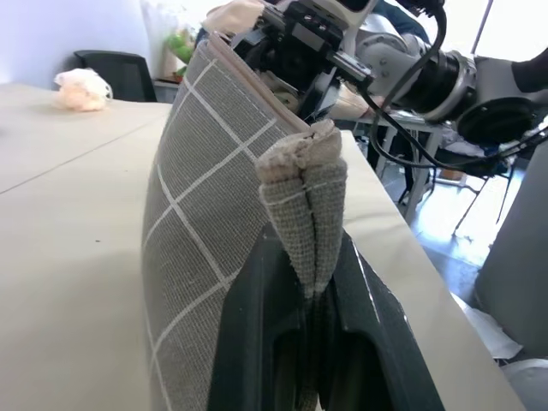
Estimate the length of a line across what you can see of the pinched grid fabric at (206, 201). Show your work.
True span: about 12.7 cm
Opposite edges: (151, 393), (241, 84)
Apparent span = sqrt((241 - 151)^2 + (393 - 84)^2) = 322 px
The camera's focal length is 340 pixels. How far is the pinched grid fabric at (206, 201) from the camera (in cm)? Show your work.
Depth = focal length * true span / apparent span = 340 * 12.7 / 322 = 13.4 cm
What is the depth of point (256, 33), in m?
0.197
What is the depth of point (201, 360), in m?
0.110
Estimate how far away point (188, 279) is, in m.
0.126
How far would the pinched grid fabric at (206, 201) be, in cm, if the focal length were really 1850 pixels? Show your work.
Depth = focal length * true span / apparent span = 1850 * 12.7 / 322 = 73.0 cm
